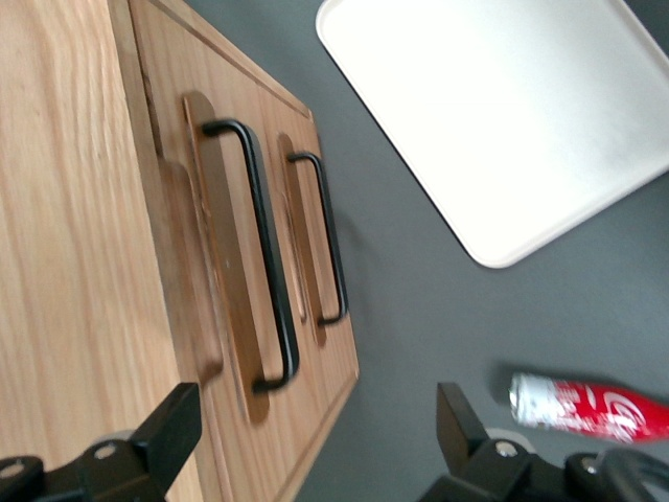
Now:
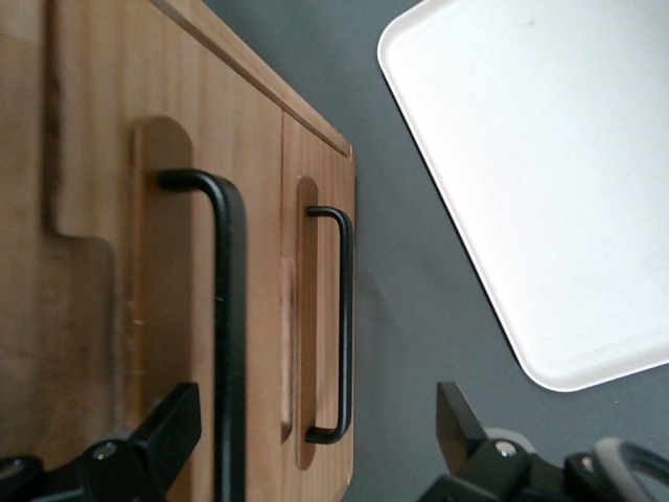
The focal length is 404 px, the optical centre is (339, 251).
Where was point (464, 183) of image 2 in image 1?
[404, 124]
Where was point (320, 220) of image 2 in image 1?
[297, 164]
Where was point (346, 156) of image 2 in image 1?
[307, 118]
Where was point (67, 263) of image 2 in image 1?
[170, 175]
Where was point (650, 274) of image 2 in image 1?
[550, 166]
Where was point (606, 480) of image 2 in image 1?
on the gripper
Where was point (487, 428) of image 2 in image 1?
[455, 309]
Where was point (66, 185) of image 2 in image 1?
[161, 132]
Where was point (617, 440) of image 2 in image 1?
[546, 294]
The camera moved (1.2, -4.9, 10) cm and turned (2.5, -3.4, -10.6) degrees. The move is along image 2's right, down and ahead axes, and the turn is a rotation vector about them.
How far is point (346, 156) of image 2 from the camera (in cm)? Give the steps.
Same point in image 1: (307, 118)
Lens distortion: small
Corrected for the turn = (307, 118) rotated by (-2.5, 3.4, 10.6) degrees = (354, 136)
Disparity in y = 136 − 156 = -20 px
Pixels from centre = 136 − 251 = -115 px
Depth = (focal length × move down − pixels from centre × move ahead) ÷ disparity = (404 × (-4.9) − (-115) × 10) ÷ (-20) = (-1979.6 − (-1150)) ÷ (-20) = -829.6 ÷ (-20) = 41.5 cm
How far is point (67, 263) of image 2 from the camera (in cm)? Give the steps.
Same point in image 1: (170, 175)
Lens distortion: small
Corrected for the turn = (170, 175) rotated by (-2.5, 3.4, 10.6) degrees = (213, 168)
Disparity in x = 213 − 67 = 146 px
Pixels from centre = 213 − 339 = -126 px
Depth = (focal length × move right − pixels from centre × move ahead) ÷ disparity = (404 × 1.2 − (-126) × 10) ÷ 146 = (484.8 − (-1260)) ÷ 146 = 1744.8 ÷ 146 = 12.0 cm
